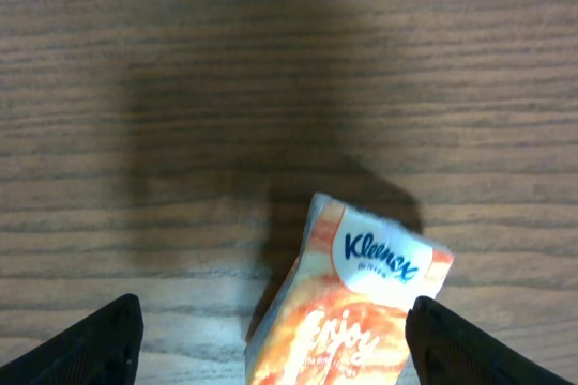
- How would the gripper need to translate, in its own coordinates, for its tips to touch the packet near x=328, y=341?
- Estimate: 1.9 centimeters right, 2.1 centimeters down and 1.0 centimeters forward.
